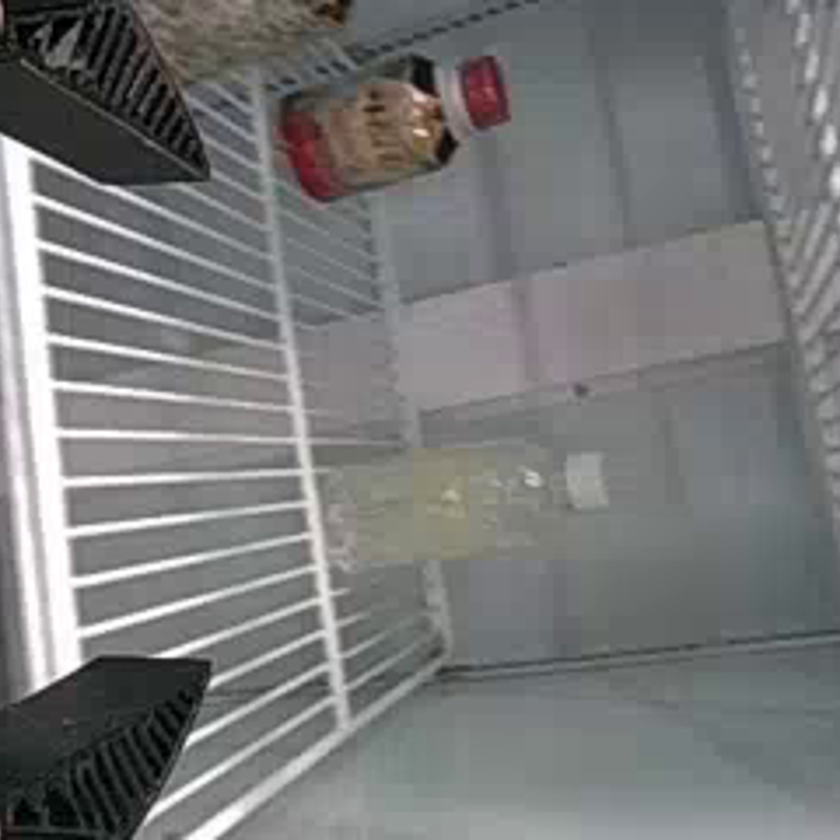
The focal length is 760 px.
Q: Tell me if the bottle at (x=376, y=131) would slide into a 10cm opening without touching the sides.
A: Yes
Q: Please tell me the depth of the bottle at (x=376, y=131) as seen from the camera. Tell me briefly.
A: 41.7cm or so.
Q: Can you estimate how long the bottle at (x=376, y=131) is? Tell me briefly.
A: Best guess, 12.6cm.
